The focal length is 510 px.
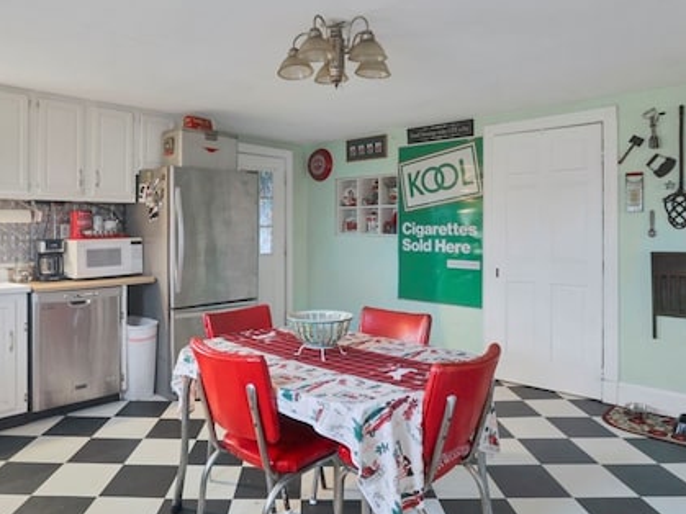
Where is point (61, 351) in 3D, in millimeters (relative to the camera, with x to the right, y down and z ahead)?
(-1969, 654, 3495)

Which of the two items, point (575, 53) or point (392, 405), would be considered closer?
point (392, 405)

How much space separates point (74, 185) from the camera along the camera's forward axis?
3.70 metres

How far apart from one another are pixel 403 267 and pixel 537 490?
2657 mm

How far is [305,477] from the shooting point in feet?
9.15

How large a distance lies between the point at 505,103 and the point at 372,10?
6.97ft

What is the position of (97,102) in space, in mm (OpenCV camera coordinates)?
(-1912, -1204, 3792)

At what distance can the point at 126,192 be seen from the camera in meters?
4.02

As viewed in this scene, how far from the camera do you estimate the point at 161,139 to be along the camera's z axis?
4.20 meters

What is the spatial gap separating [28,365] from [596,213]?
417cm

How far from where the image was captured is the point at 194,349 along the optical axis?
6.27 ft

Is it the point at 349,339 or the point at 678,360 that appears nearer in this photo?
the point at 349,339

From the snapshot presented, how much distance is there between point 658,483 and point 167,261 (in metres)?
3.34

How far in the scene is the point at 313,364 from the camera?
6.89 ft

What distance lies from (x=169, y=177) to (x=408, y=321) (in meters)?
2.22

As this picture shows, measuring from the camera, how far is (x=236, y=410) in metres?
1.82

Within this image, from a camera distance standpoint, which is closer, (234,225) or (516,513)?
(516,513)

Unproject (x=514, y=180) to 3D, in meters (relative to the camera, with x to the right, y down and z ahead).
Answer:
(1.41, -0.64, 4.27)

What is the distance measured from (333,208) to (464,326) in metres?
1.92

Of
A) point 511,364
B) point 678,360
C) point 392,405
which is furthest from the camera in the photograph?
point 511,364

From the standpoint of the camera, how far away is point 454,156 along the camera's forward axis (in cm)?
464

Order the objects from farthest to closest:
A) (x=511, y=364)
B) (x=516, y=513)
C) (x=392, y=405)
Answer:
(x=511, y=364)
(x=516, y=513)
(x=392, y=405)

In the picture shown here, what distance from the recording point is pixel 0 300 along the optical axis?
3.21 m
